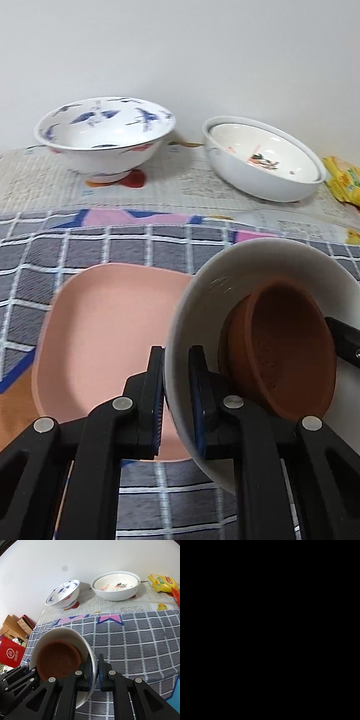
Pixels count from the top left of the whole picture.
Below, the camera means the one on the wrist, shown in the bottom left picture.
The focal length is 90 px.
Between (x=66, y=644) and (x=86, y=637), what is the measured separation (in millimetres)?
136

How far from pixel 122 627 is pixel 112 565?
1.018 ft

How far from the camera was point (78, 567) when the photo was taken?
13.07 inches

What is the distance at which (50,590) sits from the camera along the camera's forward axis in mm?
433

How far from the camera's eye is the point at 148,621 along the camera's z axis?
21.0 centimetres

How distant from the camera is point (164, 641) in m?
0.164

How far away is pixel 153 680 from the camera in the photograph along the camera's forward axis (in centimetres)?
12.7

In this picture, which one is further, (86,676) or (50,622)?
(50,622)

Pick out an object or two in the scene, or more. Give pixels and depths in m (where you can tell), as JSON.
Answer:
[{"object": "brown dish", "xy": [57, 660], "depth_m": 0.120}, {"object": "yellow snack bag", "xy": [163, 582]}, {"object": "grey checked cloth", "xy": [148, 639], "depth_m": 0.185}]

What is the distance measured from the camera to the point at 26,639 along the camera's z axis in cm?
58.4

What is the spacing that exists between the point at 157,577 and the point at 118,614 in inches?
10.83

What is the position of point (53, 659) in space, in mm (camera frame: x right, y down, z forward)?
(-57, 44, 119)

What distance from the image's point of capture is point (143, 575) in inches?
12.10

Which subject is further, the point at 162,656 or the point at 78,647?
the point at 162,656

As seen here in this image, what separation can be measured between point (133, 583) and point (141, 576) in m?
0.131

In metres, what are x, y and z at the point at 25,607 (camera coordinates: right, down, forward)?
(-0.531, -0.188, 0.533)

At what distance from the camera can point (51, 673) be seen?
108 millimetres

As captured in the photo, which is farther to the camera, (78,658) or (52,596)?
(52,596)
